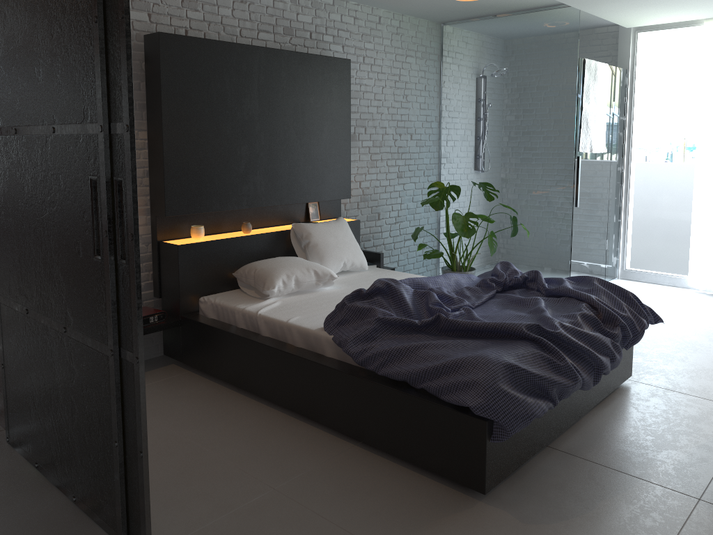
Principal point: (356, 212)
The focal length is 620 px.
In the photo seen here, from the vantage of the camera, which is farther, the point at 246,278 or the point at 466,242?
the point at 466,242

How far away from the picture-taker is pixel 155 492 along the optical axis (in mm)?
2466

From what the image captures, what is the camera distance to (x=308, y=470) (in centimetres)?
263

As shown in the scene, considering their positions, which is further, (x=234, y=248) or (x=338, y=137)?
(x=338, y=137)

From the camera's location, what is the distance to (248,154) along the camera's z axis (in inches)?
166

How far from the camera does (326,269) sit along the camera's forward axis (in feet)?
13.1

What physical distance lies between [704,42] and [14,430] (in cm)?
600

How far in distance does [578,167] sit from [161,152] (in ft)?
11.5

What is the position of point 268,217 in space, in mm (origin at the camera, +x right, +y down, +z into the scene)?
(-648, 38, 4528)

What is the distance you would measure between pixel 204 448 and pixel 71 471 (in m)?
0.61

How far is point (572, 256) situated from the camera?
17.7ft

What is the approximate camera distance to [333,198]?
15.9 feet

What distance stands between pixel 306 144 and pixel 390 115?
1.26m

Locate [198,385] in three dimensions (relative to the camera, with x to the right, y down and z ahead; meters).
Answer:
(-0.91, 1.00, 3.55)

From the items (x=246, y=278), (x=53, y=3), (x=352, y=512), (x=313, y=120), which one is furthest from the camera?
(x=313, y=120)

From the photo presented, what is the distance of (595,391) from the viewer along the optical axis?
318 cm

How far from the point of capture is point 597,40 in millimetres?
6313

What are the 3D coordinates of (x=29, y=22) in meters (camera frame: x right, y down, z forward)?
(-1.21, -0.70, 2.27)

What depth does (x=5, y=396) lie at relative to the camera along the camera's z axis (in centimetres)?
282

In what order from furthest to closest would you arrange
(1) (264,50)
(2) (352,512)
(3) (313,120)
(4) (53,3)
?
(3) (313,120)
(1) (264,50)
(2) (352,512)
(4) (53,3)

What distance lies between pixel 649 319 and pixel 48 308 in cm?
295

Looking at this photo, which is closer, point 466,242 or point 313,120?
point 313,120

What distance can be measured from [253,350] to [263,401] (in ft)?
0.93
